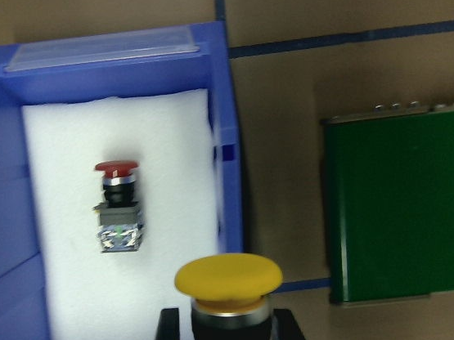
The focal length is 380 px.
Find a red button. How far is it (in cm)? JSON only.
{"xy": [116, 168], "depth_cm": 31.9}
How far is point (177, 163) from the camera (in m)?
0.35
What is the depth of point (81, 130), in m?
0.35
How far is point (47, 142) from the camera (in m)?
0.35
